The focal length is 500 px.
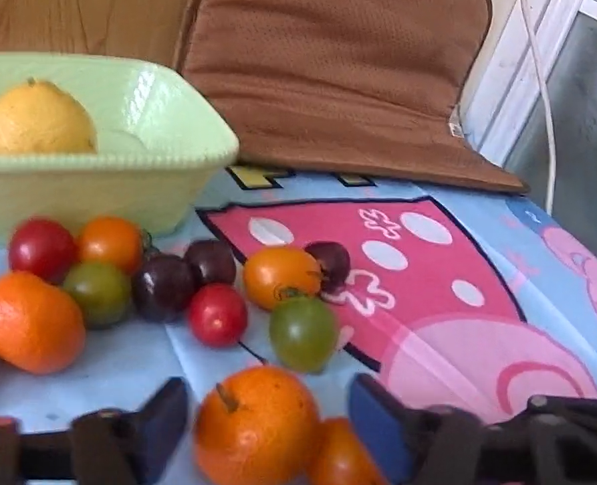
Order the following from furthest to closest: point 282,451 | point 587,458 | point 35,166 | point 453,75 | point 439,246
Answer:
point 453,75 > point 439,246 > point 35,166 > point 282,451 > point 587,458

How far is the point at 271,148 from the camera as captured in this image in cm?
35.5

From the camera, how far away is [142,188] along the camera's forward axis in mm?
209

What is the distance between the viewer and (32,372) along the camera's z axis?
0.14m

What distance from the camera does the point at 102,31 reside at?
1.254ft

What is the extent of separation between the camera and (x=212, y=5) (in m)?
0.40

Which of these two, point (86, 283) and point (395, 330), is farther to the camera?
point (395, 330)

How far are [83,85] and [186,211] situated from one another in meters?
0.15

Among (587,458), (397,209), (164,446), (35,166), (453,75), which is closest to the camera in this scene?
(587,458)

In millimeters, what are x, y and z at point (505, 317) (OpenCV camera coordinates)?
(126, 44, 284)

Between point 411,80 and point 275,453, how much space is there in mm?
509

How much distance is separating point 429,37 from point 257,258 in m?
0.42

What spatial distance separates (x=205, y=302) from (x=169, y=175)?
60 mm

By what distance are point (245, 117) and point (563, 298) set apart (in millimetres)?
291

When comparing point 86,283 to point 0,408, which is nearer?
point 0,408

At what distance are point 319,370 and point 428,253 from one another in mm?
148

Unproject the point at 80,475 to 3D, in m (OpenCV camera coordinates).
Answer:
(-0.035, 0.037, 0.068)

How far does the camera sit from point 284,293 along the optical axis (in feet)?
0.68

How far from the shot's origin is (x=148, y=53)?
0.41 meters

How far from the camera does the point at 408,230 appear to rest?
0.34 m

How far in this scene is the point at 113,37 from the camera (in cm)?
39.1

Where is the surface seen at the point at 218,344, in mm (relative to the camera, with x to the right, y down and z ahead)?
(-31, 39, 187)

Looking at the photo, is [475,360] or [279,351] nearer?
[279,351]
